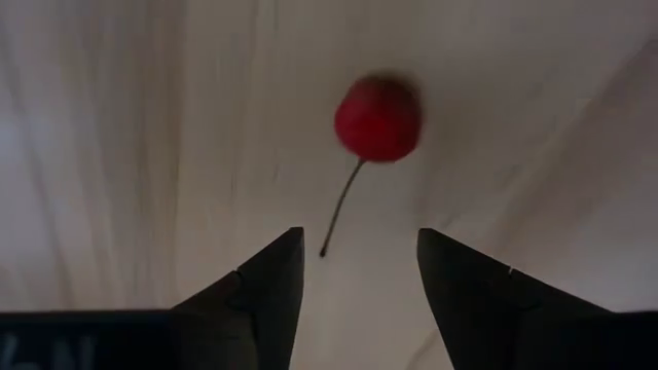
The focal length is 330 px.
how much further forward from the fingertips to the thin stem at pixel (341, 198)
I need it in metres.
0.008 metres.
